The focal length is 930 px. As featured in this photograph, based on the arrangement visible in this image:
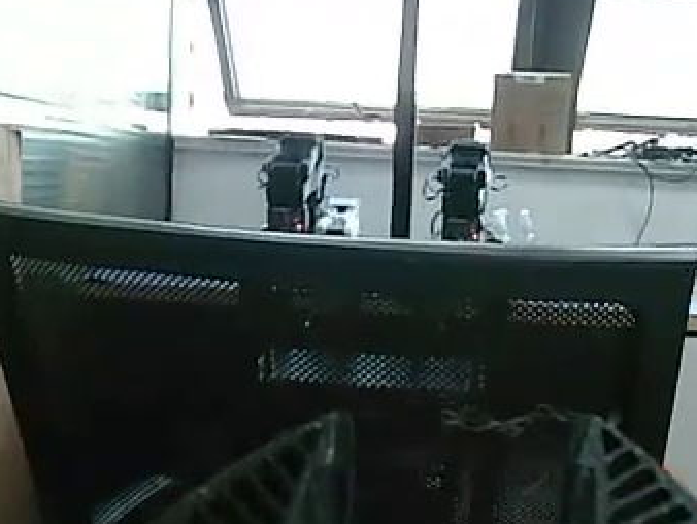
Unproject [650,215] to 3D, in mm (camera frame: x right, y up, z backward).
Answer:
(779, 120, -2365)

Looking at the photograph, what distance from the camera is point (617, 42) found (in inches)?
96.22

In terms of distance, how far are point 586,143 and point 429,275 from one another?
1.99 meters

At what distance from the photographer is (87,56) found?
205.1 centimetres

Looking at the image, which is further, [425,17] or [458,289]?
[425,17]

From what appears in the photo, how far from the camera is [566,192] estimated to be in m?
2.40

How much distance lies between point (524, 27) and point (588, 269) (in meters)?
2.03

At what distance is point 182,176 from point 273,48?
1.408ft

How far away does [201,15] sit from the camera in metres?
2.61

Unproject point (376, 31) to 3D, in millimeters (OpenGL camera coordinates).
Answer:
(76, 617, -2535)

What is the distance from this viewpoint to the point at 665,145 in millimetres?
2437

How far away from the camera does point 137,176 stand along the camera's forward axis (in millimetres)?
2382

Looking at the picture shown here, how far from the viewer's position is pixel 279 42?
2590mm

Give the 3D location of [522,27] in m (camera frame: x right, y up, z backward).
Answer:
(0.464, 0.621, -2.480)

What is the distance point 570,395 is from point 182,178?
6.785 ft

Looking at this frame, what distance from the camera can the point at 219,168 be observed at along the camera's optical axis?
255.4cm

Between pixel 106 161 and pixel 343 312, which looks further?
pixel 106 161

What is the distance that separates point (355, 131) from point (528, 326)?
79.79 inches

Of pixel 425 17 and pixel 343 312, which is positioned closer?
pixel 343 312

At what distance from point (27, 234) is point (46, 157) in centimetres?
138.6

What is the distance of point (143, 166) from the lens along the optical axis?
2418 millimetres
